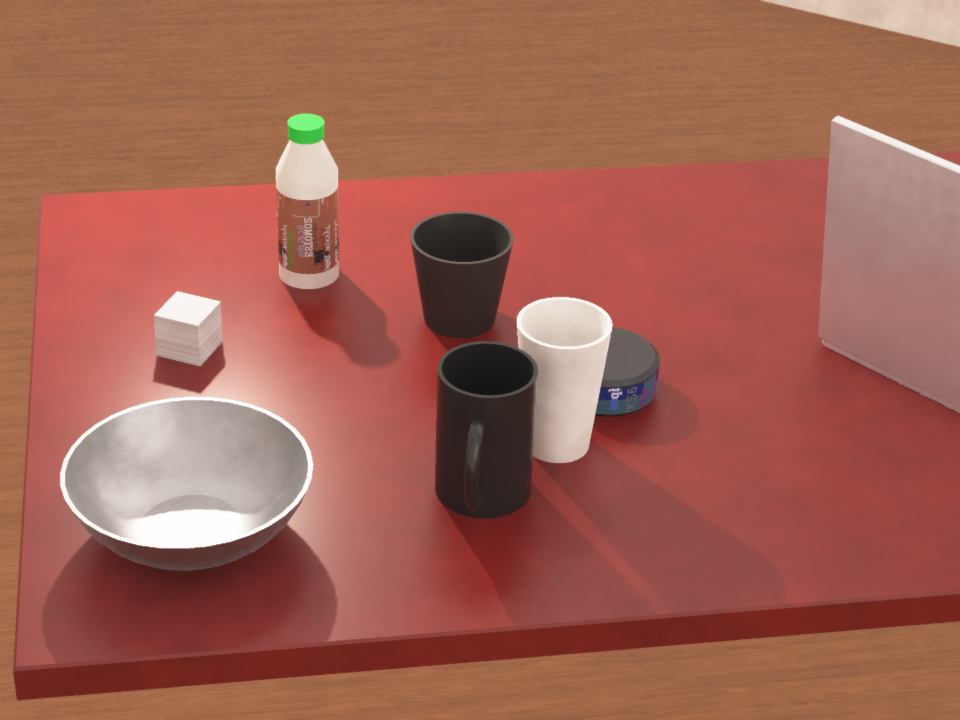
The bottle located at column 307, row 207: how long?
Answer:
approx. 0.15 meters
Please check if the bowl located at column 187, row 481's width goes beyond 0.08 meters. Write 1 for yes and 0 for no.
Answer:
1
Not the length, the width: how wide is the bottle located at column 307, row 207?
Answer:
approx. 0.05 meters
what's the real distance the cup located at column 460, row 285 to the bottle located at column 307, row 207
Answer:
approx. 0.15 meters
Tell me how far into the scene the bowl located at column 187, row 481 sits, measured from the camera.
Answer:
approx. 1.46 meters
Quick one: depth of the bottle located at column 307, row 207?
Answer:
approx. 1.66 meters
